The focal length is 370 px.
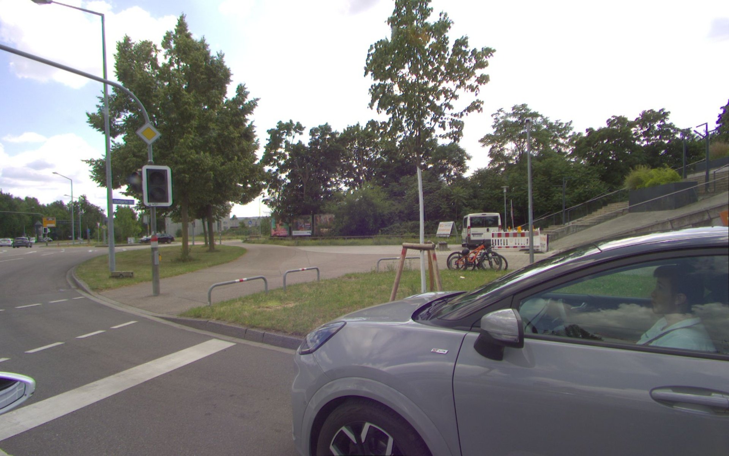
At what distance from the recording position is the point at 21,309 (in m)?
7.85

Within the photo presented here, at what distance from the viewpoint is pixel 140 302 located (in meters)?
8.67

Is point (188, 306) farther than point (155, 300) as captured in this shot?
No

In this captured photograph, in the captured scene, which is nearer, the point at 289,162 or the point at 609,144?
the point at 609,144

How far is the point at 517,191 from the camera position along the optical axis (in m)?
41.9

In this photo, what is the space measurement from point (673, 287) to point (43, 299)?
39.0ft

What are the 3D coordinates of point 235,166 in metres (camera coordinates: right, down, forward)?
(-6.22, -3.17, 17.99)

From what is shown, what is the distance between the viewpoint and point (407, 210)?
45729 millimetres

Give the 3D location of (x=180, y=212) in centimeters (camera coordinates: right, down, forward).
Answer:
(-1015, -121, 2056)

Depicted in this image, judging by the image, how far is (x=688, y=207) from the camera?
661 inches

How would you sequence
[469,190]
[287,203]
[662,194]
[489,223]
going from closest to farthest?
[662,194] → [489,223] → [469,190] → [287,203]

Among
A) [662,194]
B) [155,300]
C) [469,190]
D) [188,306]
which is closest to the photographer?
[188,306]

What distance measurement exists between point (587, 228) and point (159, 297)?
2183 cm

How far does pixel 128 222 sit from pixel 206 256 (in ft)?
166

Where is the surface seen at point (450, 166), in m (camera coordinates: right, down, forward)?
(11.61, -8.98, 50.87)

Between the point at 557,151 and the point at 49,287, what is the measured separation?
168 ft

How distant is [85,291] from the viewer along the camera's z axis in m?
10.5

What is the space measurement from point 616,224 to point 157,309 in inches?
832

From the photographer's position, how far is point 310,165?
171ft

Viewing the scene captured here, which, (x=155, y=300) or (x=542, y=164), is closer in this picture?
(x=155, y=300)

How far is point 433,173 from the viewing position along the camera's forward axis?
4885 cm

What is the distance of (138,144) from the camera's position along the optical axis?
16275 mm

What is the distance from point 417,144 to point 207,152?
16454 millimetres
